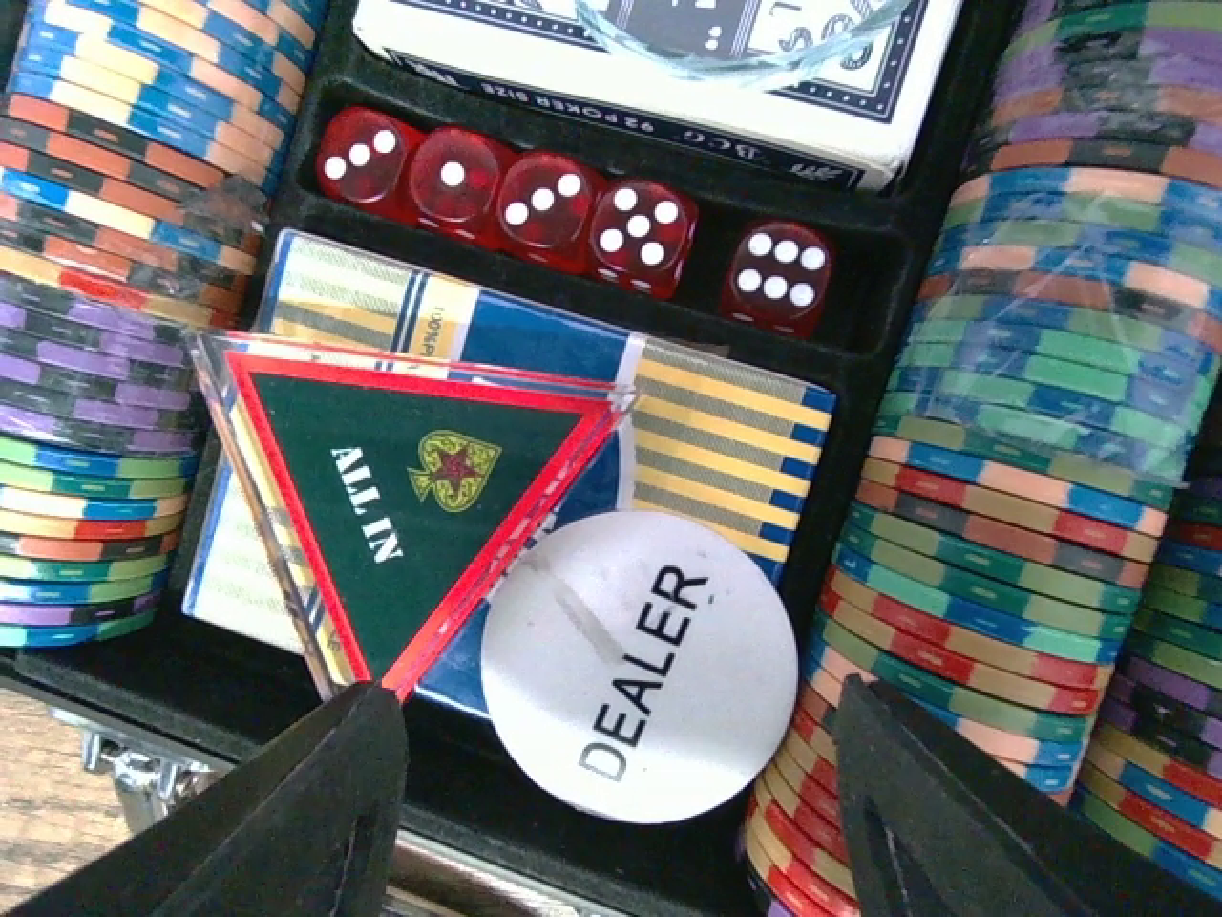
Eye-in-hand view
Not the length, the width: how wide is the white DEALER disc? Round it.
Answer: I'd put it at 2 in.
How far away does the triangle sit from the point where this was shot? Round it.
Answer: It's 4 in away.
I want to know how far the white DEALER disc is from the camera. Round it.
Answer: I'd estimate 4 in.
